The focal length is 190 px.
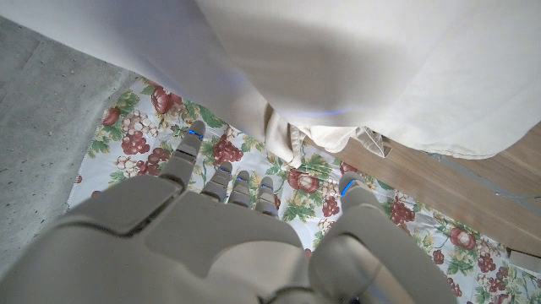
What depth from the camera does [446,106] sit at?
14.8cm

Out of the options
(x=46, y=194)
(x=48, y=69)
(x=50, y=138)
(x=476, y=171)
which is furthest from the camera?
(x=46, y=194)

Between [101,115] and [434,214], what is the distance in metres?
0.99

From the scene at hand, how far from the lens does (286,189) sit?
53.2 cm

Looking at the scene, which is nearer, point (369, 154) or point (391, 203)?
point (369, 154)

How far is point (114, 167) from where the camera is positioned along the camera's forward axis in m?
0.46

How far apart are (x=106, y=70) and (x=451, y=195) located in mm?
852

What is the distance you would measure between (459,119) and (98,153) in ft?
2.09

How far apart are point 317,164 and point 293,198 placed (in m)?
0.12

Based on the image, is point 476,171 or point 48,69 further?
point 48,69

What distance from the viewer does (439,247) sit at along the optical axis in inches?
23.52

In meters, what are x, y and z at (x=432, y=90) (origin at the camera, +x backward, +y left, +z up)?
(-0.134, -0.118, 0.043)

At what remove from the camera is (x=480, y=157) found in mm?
223

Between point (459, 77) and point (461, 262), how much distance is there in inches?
31.07

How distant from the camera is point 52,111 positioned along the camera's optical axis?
0.37 m

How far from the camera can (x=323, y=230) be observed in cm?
54.9

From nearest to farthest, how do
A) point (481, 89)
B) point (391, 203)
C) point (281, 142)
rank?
point (481, 89), point (281, 142), point (391, 203)

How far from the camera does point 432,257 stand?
0.59m

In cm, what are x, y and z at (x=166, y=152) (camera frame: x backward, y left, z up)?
(-50.7, 27.2, 1.0)

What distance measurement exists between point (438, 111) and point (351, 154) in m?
0.34

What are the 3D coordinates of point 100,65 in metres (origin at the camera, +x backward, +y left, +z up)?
(-0.420, 0.373, 0.188)

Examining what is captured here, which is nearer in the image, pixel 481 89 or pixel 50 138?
pixel 481 89

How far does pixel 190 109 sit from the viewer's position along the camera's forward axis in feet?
1.73
